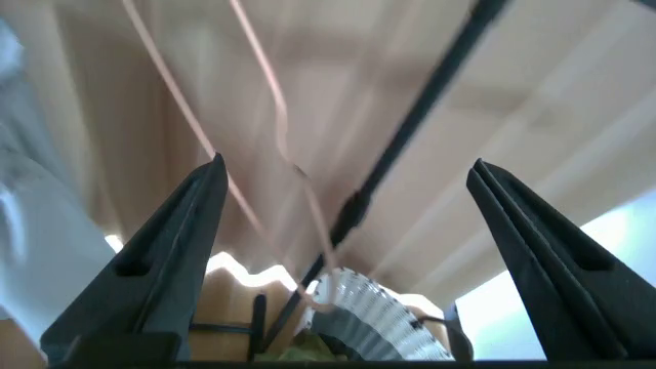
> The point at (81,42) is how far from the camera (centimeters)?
48.5 cm
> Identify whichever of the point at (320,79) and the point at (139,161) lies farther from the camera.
the point at (139,161)
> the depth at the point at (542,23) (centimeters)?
55.1 cm
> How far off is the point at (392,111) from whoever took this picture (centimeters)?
69.2 cm
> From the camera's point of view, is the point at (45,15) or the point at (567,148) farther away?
the point at (567,148)
